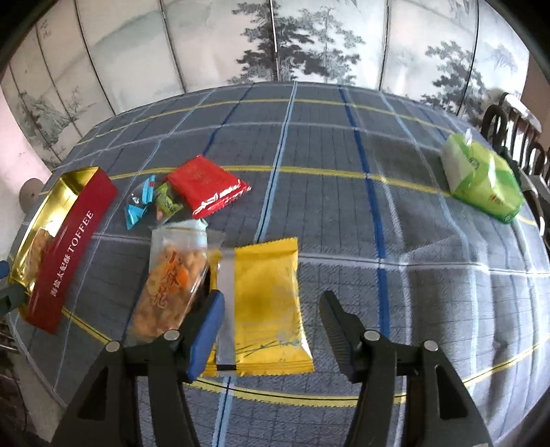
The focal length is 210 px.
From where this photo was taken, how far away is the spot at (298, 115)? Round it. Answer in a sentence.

The spot at (298, 115) appears at a camera distance of 30 cm.

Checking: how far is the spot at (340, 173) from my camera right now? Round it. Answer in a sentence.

The estimated depth of the spot at (340, 173) from the camera is 22 cm.

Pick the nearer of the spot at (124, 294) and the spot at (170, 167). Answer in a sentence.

Of the spot at (170, 167) and the spot at (124, 294), the one nearer the lens is the spot at (124, 294).

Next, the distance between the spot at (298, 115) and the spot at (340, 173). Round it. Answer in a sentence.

In the real scene, the spot at (298, 115) and the spot at (340, 173) are separated by 16 cm, point to point.

